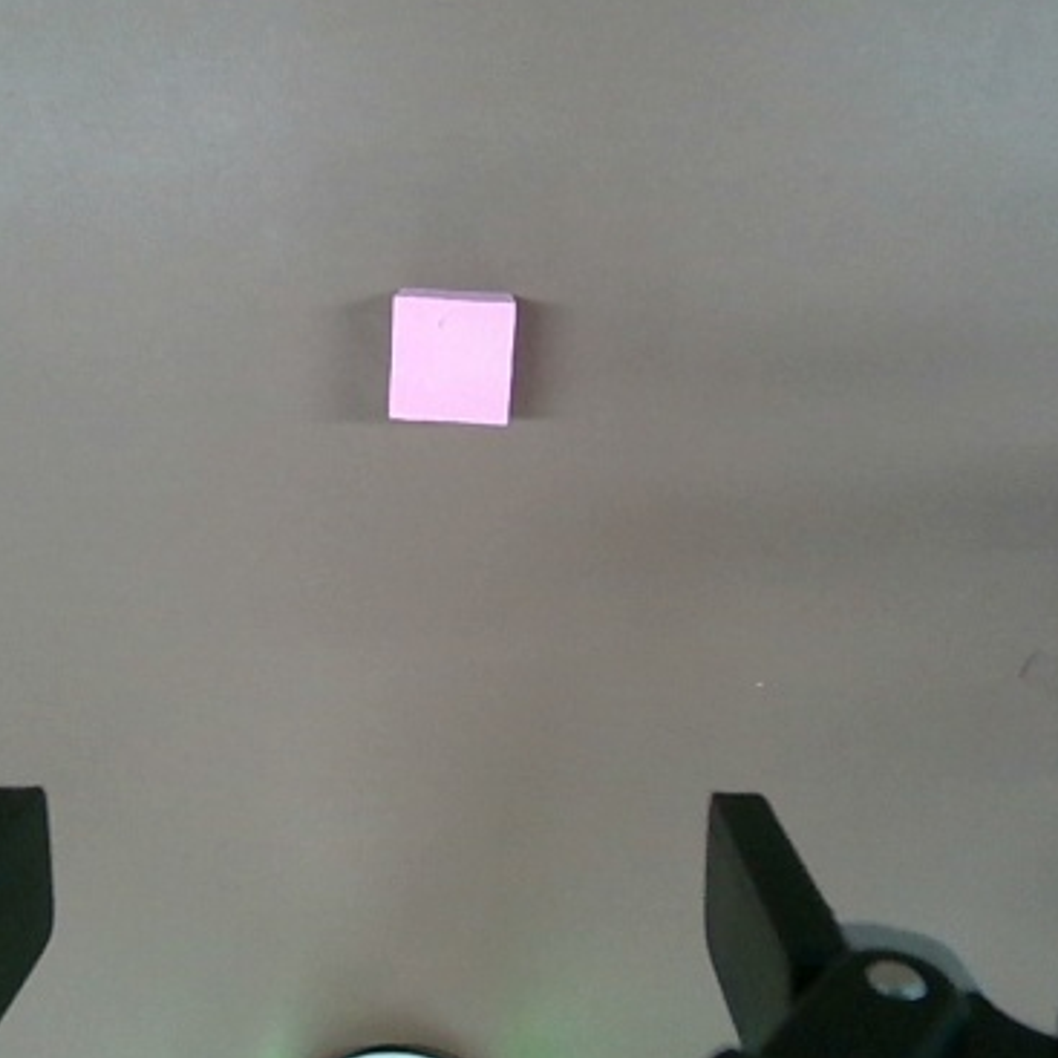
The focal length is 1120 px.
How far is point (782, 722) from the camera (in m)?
0.654
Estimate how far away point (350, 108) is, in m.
0.592
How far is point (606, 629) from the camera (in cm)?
64.5
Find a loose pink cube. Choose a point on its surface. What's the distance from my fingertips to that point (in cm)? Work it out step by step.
Where the fingertips would meet: pixel (377, 858), depth ≈ 16.4 cm
Loose pink cube: pixel (454, 361), depth ≈ 55.7 cm
Forward = object depth − fingertip depth = 55.7 − 16.4 = 39.3 cm
Right of the fingertips ≈ 1.4 cm
Down from the fingertips ≈ -9.9 cm
Straight-line distance = √(forward² + right² + down²) = √(39.3² + 1.4² + (-9.9)²) = 40.6 cm
